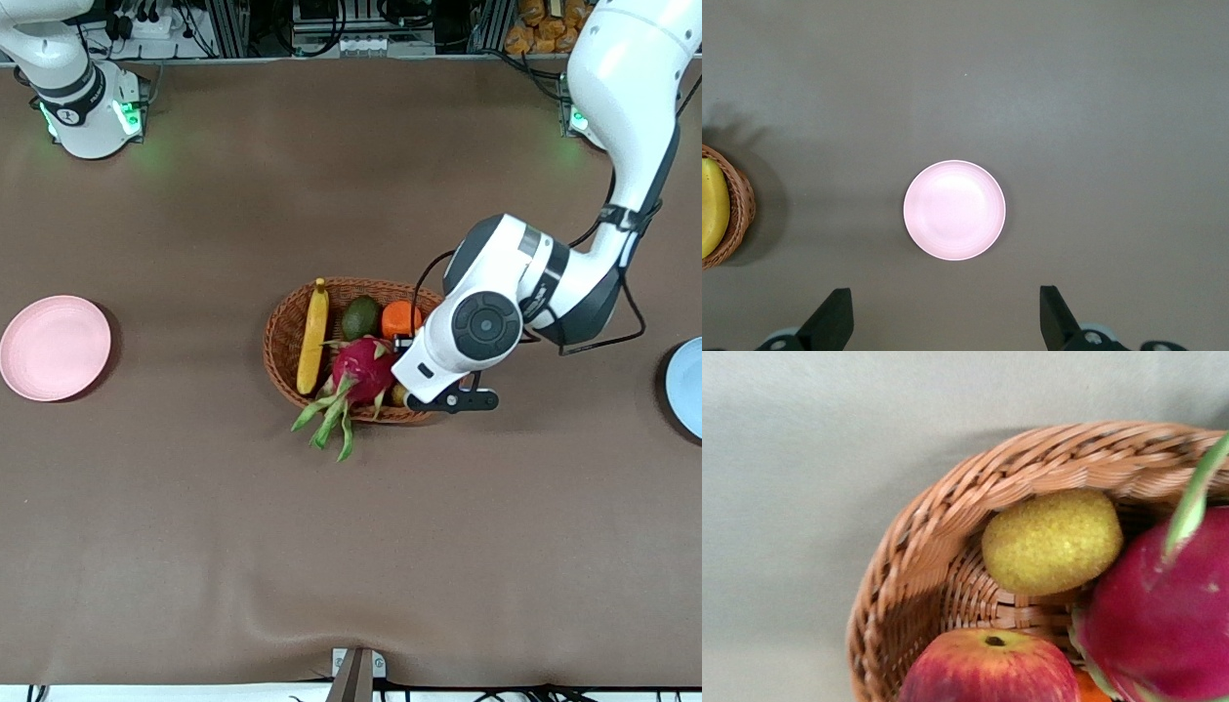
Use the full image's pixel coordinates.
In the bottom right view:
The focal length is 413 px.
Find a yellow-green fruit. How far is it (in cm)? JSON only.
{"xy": [1052, 539], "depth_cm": 17.4}
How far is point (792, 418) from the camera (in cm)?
21.5
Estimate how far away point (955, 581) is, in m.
0.240
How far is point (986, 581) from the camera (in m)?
0.241
